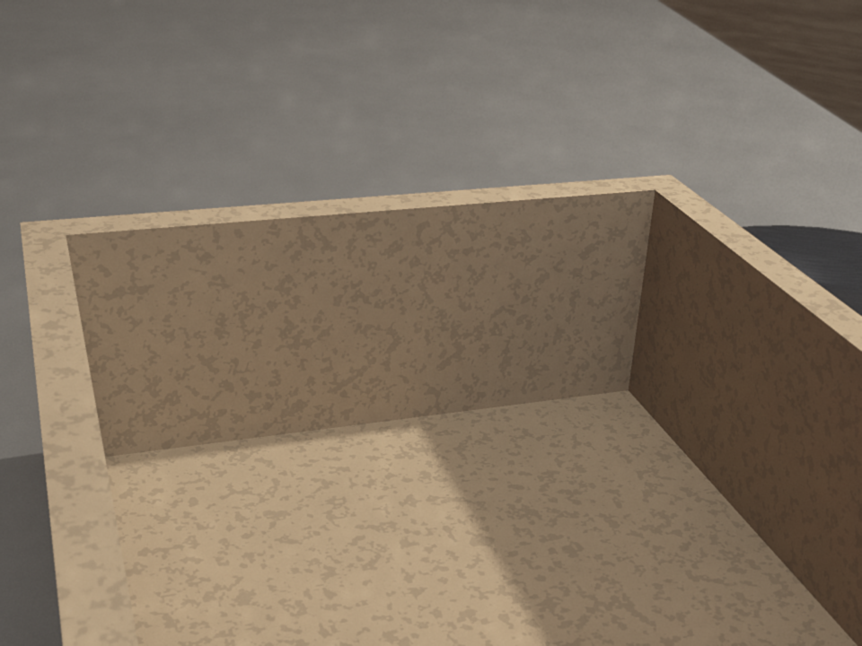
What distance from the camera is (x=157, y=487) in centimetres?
36.7

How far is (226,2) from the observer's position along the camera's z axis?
2.984ft

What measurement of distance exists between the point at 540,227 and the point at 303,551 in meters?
0.123

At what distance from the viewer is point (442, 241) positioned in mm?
383

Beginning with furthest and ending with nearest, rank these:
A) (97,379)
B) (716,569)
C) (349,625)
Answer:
(97,379), (716,569), (349,625)

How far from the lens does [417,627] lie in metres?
0.319

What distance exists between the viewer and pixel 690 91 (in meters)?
0.764

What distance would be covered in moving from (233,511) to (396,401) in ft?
0.228

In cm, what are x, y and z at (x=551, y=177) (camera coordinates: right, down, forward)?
(5.9, -7.1, 62.1)

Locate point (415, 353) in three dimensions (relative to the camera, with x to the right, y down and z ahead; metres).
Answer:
(-0.005, 0.009, 0.398)

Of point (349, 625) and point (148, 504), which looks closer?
point (349, 625)

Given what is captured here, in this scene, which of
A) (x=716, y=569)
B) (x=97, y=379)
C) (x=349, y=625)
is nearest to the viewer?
(x=349, y=625)

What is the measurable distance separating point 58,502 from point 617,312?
223mm

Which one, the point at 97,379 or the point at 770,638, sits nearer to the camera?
the point at 770,638

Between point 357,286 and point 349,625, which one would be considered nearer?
point 349,625

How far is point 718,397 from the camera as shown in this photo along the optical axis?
0.374m

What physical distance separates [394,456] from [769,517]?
0.111 meters

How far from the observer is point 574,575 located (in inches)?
13.40

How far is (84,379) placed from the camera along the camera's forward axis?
0.278 metres

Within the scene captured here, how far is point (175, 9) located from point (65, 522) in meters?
0.708

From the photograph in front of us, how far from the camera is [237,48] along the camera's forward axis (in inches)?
31.60

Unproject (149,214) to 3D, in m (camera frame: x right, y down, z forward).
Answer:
(-0.079, -0.031, 0.361)

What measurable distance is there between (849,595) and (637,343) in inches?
4.82
